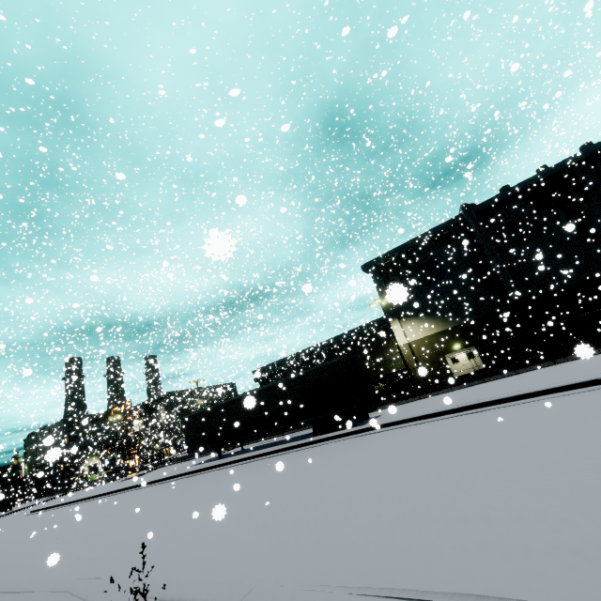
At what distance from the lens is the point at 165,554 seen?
6.40 meters

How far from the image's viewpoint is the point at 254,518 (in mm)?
6934

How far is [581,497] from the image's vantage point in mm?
3732

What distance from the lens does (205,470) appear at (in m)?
18.9

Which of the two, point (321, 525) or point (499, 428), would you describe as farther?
point (499, 428)

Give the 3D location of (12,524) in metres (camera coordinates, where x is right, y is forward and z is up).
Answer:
(-22.99, 24.00, -17.89)

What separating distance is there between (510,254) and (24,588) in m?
37.3

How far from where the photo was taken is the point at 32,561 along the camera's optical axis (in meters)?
9.57

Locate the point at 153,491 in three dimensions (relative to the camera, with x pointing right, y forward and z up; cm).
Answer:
(-849, 1736, -1104)

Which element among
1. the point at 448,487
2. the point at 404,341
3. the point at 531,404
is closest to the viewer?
the point at 448,487

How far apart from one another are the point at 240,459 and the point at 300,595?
16424 mm

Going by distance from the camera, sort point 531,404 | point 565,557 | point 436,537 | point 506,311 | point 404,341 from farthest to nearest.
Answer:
1. point 404,341
2. point 506,311
3. point 531,404
4. point 436,537
5. point 565,557

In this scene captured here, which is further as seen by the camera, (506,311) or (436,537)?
(506,311)

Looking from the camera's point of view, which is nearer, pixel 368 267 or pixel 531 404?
pixel 531 404

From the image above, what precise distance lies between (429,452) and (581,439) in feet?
10.7

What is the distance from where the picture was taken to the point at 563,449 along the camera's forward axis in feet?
17.6

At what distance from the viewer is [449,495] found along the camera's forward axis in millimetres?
4969

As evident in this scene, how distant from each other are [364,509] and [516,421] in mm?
5503

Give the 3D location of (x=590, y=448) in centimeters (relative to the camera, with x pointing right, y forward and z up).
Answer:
(490, 509, -250)

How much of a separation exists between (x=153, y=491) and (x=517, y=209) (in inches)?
1520

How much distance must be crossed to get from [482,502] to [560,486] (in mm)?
1038

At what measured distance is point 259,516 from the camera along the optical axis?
6945 millimetres

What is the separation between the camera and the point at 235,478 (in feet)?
43.3
